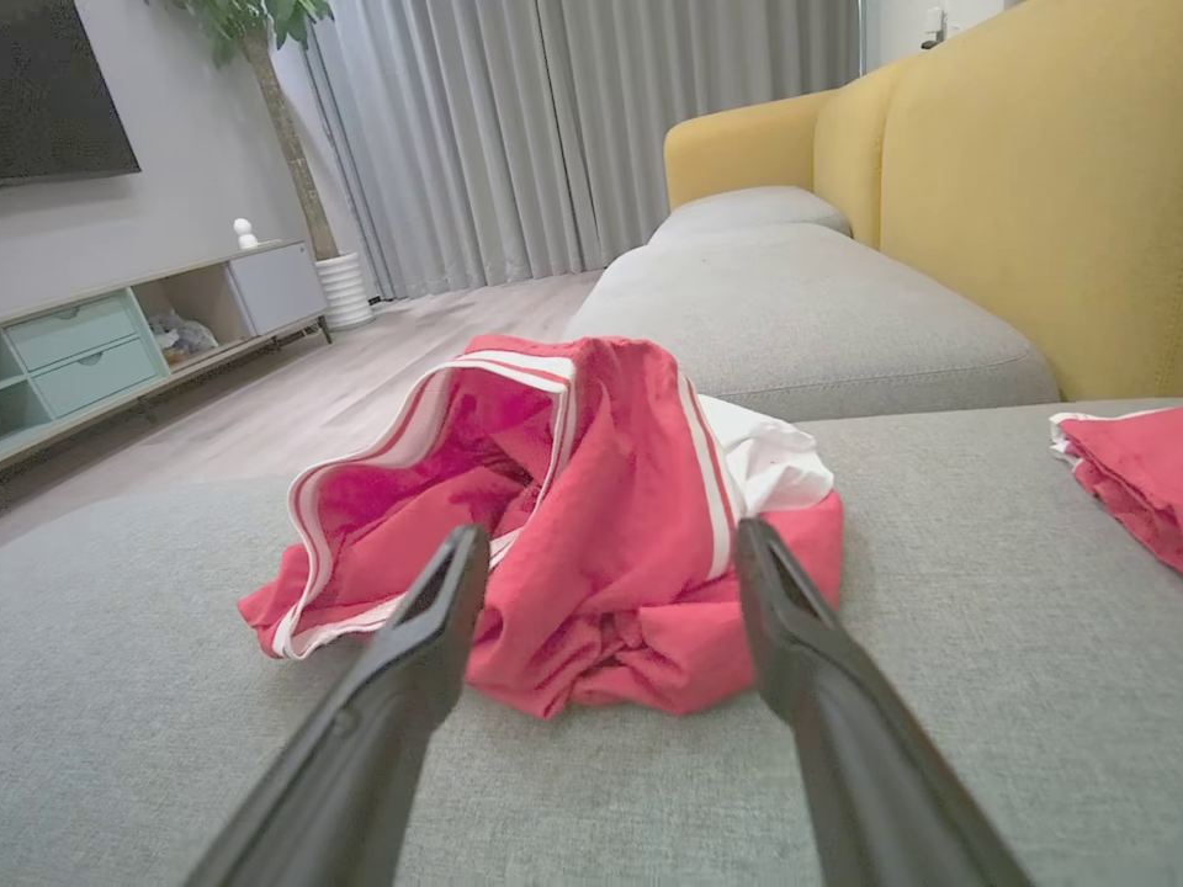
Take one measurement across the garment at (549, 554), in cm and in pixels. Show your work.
Actual size ≈ 13.2 cm
Opposite edges: (514, 707), (599, 337)
Apparent size = √((599 − 514)² + (707 − 337)²) = 380 px
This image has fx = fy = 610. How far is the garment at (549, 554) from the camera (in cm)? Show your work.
Depth = focal length × actual size / apparent size = 610 × 13.2 / 380 = 21.2 cm
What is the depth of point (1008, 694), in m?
0.192
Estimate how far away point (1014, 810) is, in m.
0.162
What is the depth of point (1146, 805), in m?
0.157
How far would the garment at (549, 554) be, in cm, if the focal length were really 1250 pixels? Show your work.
Depth = focal length × actual size / apparent size = 1250 × 13.2 / 380 = 43.4 cm
